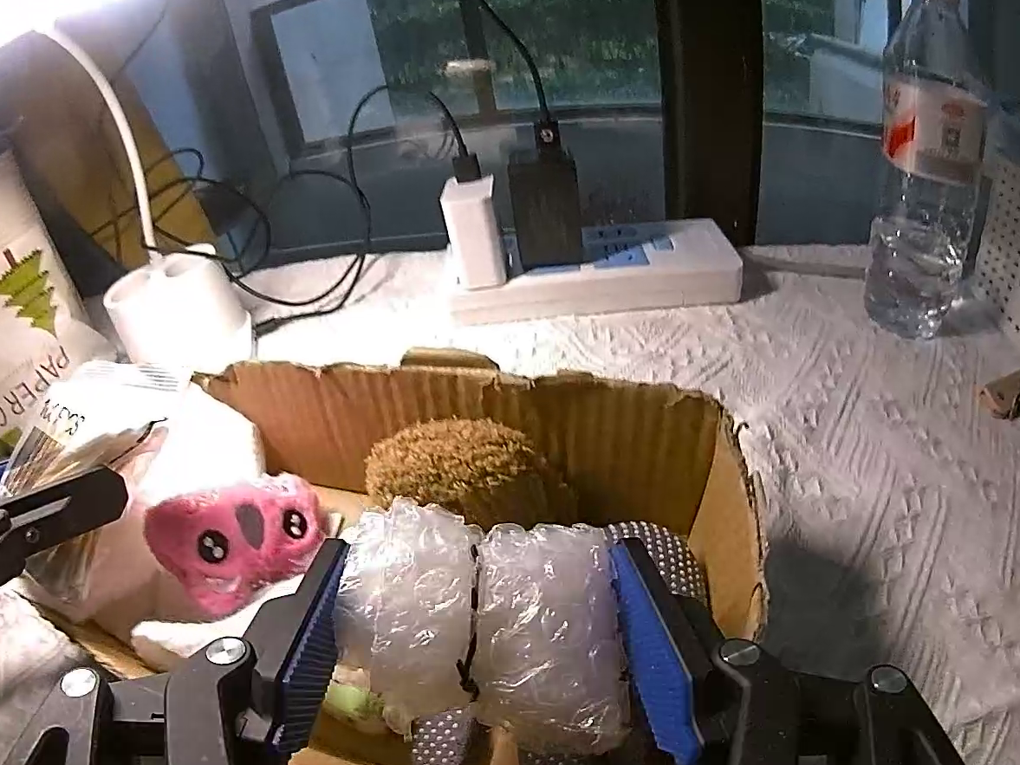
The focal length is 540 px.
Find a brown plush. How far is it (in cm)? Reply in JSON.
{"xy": [471, 468], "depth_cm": 16.3}
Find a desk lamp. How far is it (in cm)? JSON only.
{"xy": [178, 311], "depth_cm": 30.9}
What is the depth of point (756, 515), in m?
0.121
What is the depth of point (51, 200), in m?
0.346
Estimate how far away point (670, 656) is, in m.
0.077
